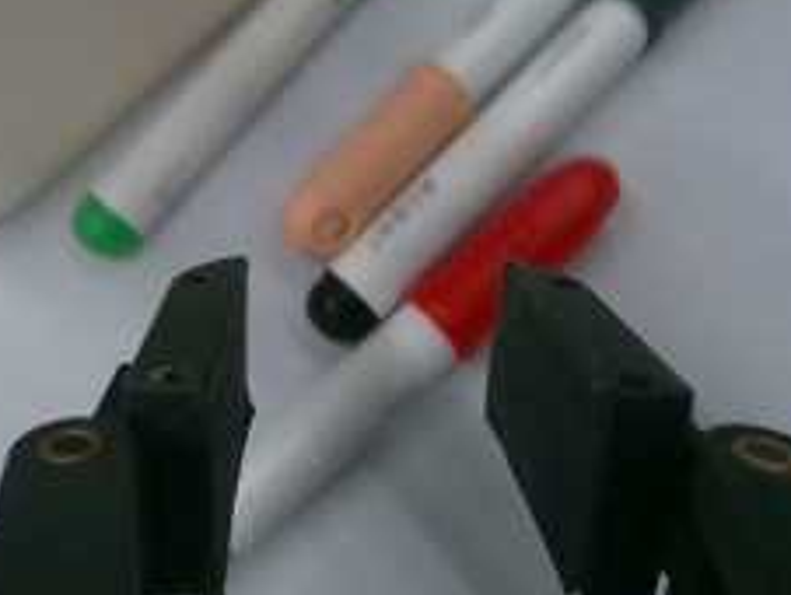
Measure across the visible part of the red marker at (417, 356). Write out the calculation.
Real size ≈ 1.4 cm
Endpoints: (385, 322), (436, 375)
Apparent size = √((436 − 385)² + (375 − 322)²) = 74 px
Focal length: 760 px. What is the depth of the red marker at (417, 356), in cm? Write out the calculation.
Depth = focal length × real size ÷ apparent size = 760 × 1.4 ÷ 74 = 14.4 cm
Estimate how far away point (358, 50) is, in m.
0.18
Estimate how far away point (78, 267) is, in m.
0.17
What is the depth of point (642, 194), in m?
0.16
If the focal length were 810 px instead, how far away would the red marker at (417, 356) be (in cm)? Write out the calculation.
Depth = focal length × real size ÷ apparent size = 810 × 1.4 ÷ 74 = 15.3 cm
